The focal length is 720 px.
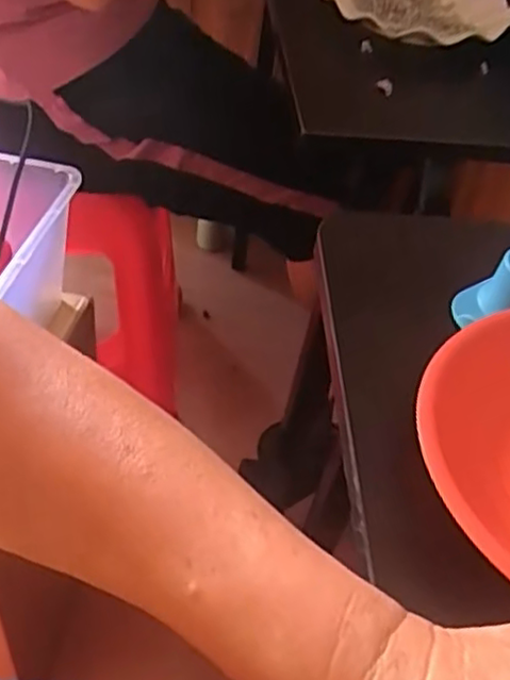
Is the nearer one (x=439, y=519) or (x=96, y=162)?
(x=439, y=519)

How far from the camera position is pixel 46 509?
25.1 centimetres

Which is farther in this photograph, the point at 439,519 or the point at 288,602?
the point at 439,519

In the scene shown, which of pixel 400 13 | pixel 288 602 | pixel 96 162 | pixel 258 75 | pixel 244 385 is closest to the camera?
pixel 288 602

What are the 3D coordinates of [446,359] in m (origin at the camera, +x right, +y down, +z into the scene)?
(0.093, 0.010, 0.353)

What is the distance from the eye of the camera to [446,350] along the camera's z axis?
359 mm

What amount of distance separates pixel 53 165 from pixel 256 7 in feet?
2.730

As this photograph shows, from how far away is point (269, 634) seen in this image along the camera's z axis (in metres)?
0.218

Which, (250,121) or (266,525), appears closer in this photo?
(266,525)

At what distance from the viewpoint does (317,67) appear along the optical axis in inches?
27.26

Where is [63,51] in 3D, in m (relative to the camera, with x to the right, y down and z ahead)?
(-0.210, -0.315, 0.797)

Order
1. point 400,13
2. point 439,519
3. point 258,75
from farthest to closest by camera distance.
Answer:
point 258,75 → point 400,13 → point 439,519

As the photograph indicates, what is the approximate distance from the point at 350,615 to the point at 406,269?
0.295 meters

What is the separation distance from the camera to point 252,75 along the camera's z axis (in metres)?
1.175

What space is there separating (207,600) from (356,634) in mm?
48

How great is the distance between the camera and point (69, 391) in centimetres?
26.2

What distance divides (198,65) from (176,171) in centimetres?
30.5

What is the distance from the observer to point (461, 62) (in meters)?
0.673

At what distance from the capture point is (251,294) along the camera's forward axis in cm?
164.5

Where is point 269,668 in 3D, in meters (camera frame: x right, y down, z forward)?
(0.005, 0.102, 0.217)

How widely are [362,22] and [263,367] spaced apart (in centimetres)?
92.2

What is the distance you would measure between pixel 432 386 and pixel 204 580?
160 millimetres

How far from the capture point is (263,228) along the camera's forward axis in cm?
139.4
